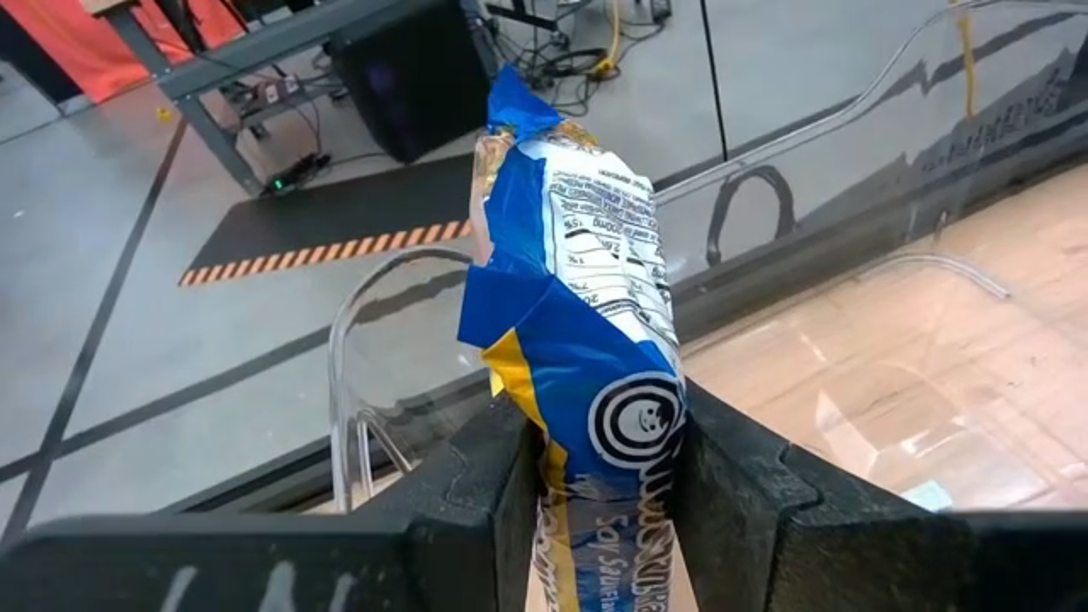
### If you start at the blue-and-yellow Maruchan noodle packet and move toward the round logo in the picture, do you go down or up?
Down.

### Does the round logo have a width above 3 cm? Answer yes or no.
No.

